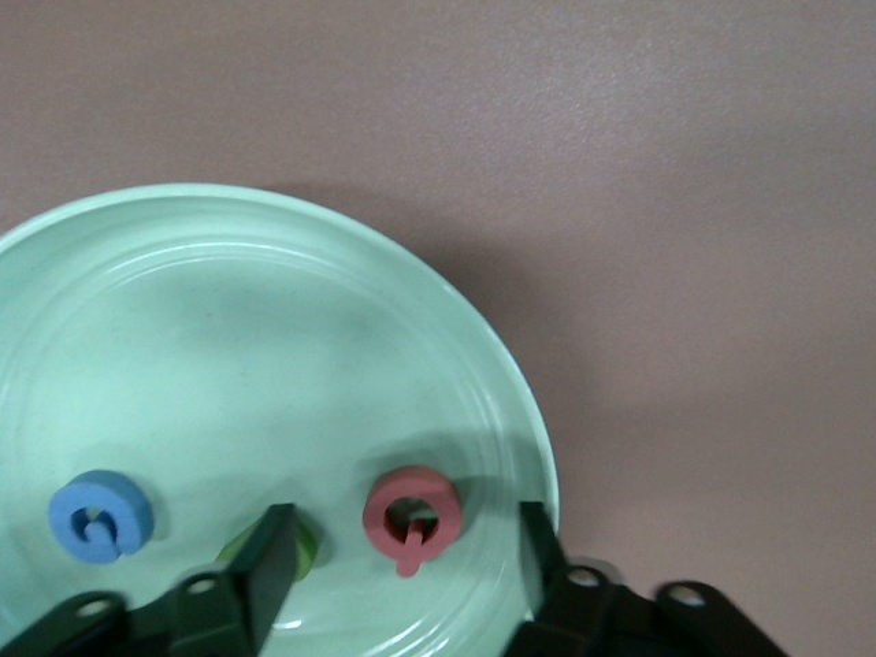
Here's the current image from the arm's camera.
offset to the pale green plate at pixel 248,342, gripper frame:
left by 4.9 cm, up by 5.6 cm, forward by 0.7 cm
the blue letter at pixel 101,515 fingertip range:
10.7 cm
